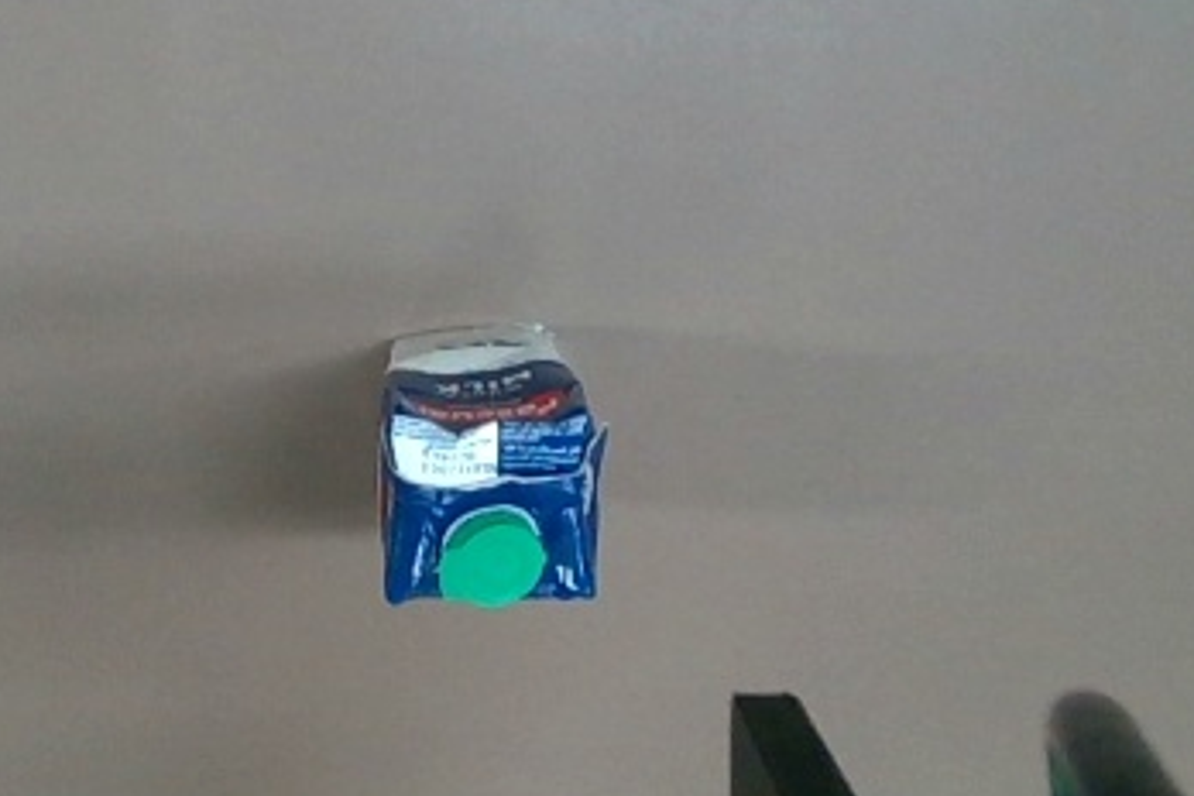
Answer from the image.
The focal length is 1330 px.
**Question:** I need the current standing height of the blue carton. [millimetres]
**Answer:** Approximately 209 mm.

